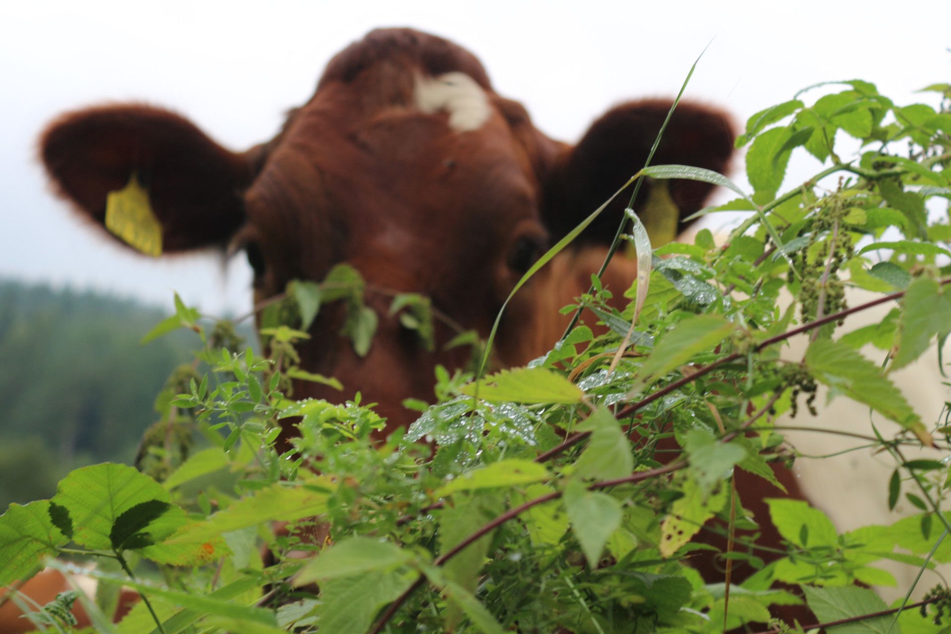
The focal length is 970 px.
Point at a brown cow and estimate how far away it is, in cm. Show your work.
Position in the image: (395, 200)
Edge pixels: (52, 178), (697, 206)
Size in pixels = √((697 - 52)² + (206 - 178)²) = 646 px
True size ≈ 48.5 cm
Depth = focal length · true size / size in pixels = 970 · 48.5 / 646 = 72.8 cm
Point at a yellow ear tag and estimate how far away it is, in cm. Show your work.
Position in the image: (134, 218)
Edge pixels: (119, 189), (153, 257)
Size in pixels = √((153 - 119)² + (257 - 189)²) = 76 px
True size ≈ 6.7 cm
Depth = focal length · true size / size in pixels = 970 · 6.7 / 76 = 85.5 cm
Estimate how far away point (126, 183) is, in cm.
87.4
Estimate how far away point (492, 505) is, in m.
0.32
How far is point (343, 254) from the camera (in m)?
0.68
